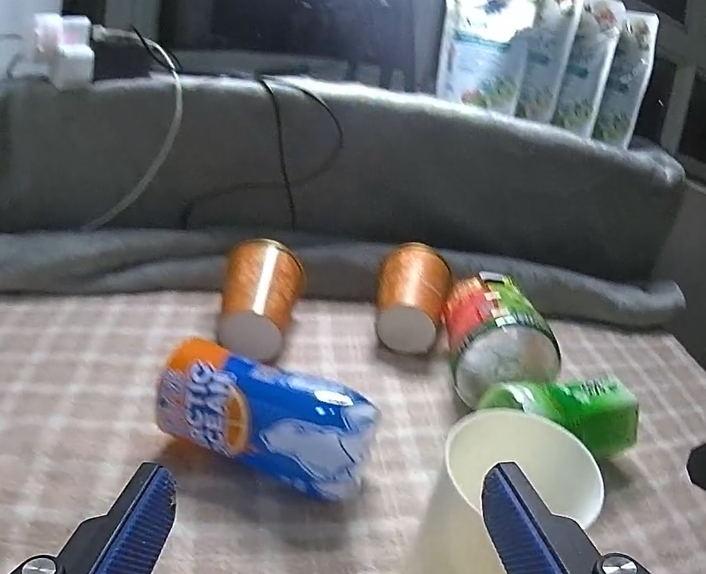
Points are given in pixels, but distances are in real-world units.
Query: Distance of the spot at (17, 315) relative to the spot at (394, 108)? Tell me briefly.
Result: That's roughly 39.6 centimeters.
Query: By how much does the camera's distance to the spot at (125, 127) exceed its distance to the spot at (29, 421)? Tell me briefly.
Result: Something like 14.5 centimeters.
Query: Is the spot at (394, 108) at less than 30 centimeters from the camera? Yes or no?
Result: no
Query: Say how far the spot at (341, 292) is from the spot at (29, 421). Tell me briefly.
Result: The distance is about 29.8 centimeters.
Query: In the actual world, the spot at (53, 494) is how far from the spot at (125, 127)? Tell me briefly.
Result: Somewhere around 33.1 centimeters.
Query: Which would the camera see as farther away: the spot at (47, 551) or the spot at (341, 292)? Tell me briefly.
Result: The spot at (341, 292) is farther.
